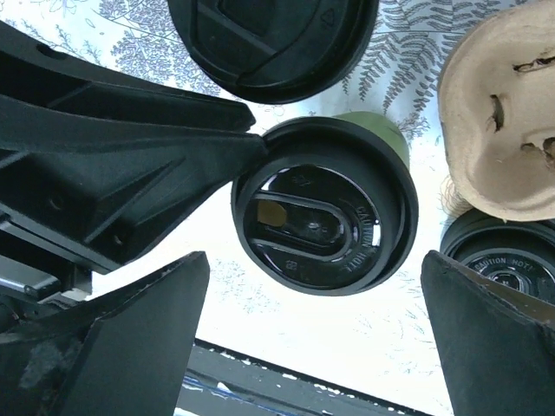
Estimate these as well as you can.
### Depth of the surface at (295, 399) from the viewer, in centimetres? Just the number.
40.8

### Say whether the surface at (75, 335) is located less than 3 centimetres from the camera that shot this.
Nope.

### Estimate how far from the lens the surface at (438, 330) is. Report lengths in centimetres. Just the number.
12.1

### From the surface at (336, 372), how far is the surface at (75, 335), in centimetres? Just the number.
34.6

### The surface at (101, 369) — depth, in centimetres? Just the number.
8.0

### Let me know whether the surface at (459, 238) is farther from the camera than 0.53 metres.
Nope.

